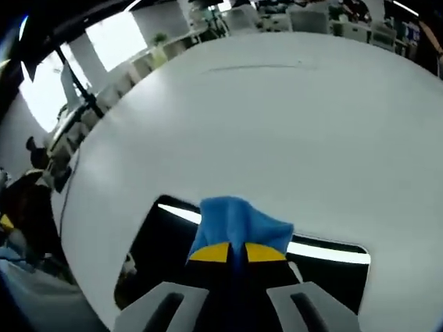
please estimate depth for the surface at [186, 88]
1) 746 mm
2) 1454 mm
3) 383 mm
3)
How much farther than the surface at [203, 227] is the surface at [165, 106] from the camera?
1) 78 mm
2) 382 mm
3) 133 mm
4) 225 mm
4)
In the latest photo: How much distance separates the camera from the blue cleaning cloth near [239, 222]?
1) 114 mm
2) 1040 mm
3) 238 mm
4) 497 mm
1)
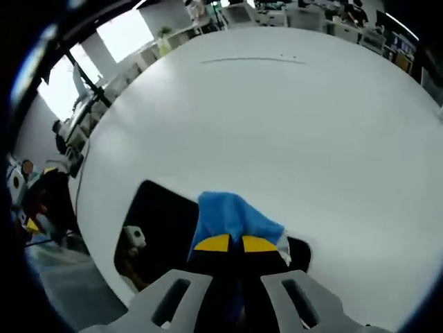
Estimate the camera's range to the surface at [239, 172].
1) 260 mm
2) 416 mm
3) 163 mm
3)
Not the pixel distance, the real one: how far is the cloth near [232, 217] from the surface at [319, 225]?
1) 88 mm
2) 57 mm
1)
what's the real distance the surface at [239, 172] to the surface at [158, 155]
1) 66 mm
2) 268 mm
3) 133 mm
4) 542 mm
3)
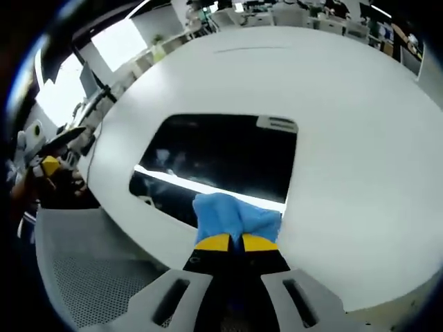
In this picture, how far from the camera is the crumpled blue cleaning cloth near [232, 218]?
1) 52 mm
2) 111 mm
2)
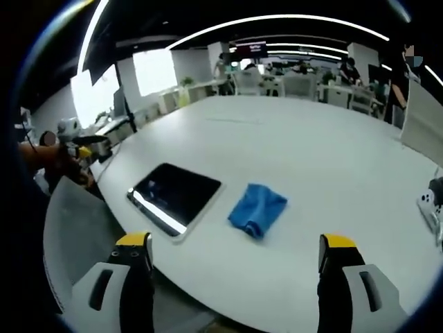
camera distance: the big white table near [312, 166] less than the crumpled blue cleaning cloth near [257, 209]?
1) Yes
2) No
2)
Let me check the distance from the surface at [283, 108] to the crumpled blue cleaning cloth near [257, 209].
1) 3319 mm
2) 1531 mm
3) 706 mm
3)
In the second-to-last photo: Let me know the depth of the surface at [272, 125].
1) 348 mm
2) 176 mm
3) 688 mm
2)
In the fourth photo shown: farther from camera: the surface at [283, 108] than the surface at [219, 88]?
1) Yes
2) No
2)
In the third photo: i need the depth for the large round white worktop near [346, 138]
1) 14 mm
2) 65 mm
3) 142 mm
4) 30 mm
3)
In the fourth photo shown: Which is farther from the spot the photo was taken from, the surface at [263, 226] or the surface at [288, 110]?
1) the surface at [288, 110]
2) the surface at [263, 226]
1)
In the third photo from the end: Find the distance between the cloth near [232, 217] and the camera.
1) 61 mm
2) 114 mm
2)
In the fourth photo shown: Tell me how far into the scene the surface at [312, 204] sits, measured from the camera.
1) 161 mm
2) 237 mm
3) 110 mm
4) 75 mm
2)
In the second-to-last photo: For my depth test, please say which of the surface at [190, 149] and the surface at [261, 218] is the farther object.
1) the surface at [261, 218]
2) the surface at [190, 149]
2)
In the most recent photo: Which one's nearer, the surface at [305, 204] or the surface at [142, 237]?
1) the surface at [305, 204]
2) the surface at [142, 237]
2)
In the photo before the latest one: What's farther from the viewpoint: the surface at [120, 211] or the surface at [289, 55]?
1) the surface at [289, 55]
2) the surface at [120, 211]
1)
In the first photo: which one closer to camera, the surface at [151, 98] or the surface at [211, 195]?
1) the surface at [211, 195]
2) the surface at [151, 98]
1)
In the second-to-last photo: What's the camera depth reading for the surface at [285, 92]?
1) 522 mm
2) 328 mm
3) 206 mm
3)
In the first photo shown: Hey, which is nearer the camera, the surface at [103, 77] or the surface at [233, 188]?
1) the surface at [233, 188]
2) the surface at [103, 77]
1)
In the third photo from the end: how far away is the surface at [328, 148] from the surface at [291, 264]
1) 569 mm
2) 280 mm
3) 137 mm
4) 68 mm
3)
